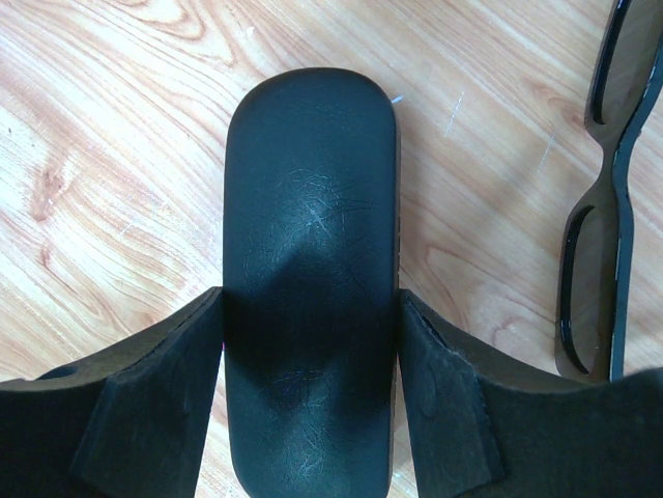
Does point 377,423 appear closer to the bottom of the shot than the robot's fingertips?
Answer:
yes
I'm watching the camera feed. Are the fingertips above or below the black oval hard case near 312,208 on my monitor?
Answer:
below
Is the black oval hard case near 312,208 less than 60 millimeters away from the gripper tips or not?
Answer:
yes
